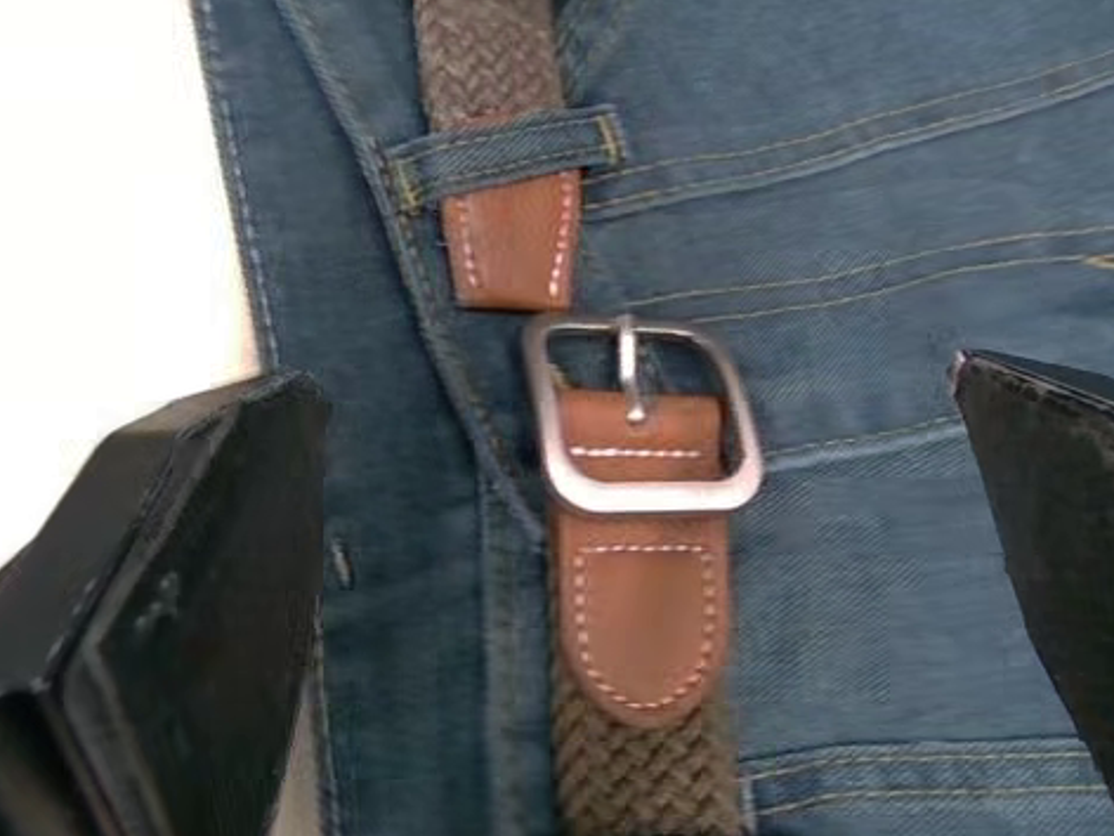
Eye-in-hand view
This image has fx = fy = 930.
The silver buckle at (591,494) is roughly 4 cm across.
